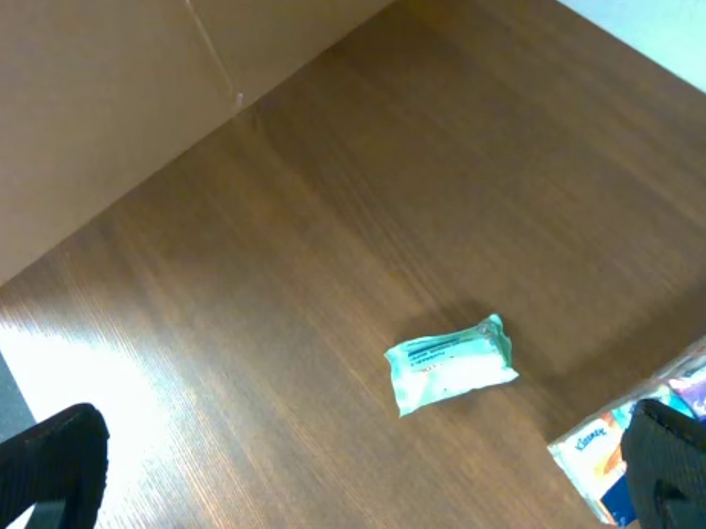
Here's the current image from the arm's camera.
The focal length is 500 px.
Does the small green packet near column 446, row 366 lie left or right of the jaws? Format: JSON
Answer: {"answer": "right"}
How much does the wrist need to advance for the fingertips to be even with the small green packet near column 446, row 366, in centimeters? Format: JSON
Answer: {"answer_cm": 29.0}
